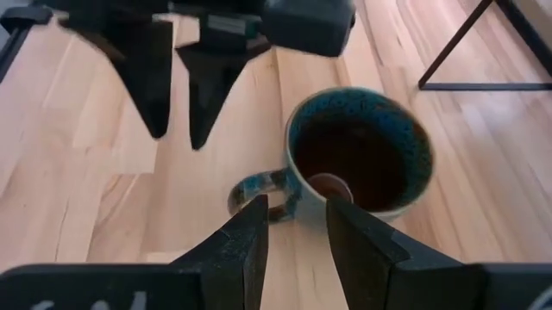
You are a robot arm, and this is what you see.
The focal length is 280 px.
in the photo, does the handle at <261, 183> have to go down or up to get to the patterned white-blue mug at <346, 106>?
up
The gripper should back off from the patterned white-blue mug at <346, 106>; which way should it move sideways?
left
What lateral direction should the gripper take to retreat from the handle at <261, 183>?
right
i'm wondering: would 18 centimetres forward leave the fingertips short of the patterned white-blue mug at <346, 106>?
no
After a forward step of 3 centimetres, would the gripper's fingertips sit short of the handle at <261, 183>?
yes
